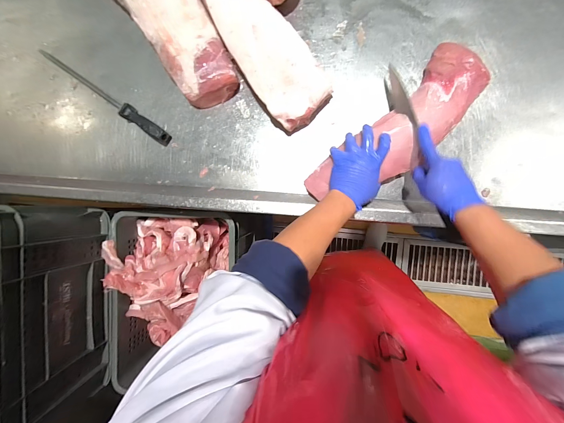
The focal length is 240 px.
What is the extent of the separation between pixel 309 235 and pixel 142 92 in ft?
1.80

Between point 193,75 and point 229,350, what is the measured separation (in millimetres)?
527

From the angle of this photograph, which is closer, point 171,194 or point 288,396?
point 288,396

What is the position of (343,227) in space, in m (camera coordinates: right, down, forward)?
(0.342, 0.088, 1.335)

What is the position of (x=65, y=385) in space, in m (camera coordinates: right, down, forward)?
(-0.503, 0.403, 0.565)

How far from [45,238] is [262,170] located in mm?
490

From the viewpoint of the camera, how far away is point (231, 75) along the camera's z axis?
52.8 cm

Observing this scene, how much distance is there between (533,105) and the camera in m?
0.51

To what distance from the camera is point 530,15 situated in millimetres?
494

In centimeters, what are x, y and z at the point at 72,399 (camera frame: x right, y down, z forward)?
(-50.0, 44.7, 58.0)

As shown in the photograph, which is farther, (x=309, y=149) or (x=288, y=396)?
(x=309, y=149)

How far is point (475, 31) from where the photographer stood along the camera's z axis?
0.51 meters

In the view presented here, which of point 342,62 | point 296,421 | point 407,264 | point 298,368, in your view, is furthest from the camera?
point 407,264

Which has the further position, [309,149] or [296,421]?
[309,149]

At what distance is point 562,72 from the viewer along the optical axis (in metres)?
0.49

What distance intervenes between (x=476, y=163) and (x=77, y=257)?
0.95 meters

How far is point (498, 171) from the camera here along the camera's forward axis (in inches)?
20.31

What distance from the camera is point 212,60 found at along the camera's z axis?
0.52m

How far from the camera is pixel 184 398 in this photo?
0.20 m

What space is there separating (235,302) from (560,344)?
352mm

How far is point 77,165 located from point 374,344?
29.32 inches

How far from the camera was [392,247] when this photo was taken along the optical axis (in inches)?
52.52

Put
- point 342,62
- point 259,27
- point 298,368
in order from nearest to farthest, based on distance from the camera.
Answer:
1. point 298,368
2. point 259,27
3. point 342,62
